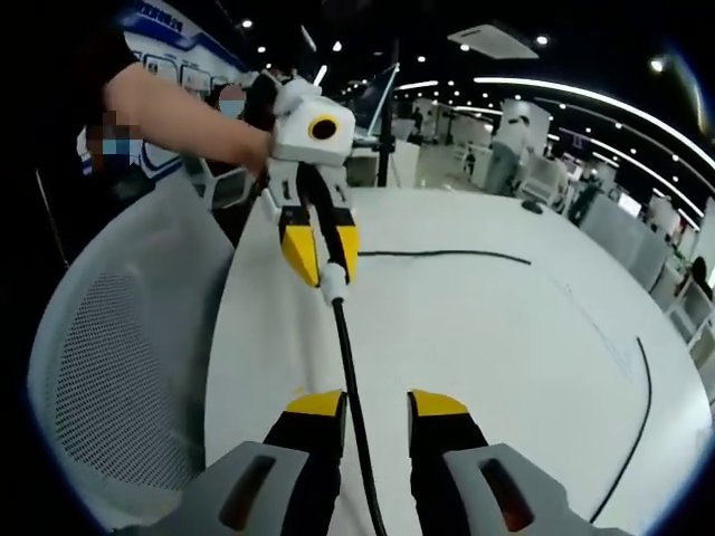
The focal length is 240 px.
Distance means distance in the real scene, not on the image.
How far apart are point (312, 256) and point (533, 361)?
0.28 meters

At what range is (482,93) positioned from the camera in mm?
3791

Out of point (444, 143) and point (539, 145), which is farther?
point (444, 143)

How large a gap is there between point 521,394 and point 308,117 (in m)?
0.34

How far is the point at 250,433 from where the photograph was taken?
0.15 m

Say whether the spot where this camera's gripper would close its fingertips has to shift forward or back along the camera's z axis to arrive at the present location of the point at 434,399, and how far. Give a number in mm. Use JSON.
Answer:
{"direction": "back", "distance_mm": 35}

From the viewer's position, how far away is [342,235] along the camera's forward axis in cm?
19.8

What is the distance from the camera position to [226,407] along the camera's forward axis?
0.550ft

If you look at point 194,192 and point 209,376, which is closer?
point 209,376

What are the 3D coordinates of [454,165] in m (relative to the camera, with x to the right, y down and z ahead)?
(1.798, -2.285, 4.230)

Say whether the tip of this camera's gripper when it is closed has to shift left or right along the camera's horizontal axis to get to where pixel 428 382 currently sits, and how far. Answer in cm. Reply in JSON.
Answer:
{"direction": "right", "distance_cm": 5.7}

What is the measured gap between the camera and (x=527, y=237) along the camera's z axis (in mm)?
518

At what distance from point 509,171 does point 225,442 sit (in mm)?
3928

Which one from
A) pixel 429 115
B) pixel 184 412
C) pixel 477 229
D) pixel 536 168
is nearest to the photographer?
pixel 184 412

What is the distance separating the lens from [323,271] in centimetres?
17.6

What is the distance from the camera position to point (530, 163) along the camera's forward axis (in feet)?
7.30

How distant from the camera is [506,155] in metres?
2.70

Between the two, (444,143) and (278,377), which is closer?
(278,377)

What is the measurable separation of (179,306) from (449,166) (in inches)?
200.19

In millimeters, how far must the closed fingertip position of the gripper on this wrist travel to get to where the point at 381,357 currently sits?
110

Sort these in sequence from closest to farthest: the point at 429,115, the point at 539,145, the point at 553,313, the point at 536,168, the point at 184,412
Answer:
the point at 184,412, the point at 553,313, the point at 536,168, the point at 539,145, the point at 429,115

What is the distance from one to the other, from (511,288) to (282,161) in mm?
373

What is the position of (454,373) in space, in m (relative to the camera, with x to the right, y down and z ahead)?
(0.091, 0.100, 0.220)

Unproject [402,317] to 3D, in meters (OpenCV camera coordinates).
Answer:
(0.044, 0.048, 0.280)

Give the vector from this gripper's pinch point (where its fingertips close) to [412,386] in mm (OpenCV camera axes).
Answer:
(41, 43, 82)

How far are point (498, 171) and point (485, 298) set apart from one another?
11.644ft

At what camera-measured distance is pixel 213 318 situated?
272 mm
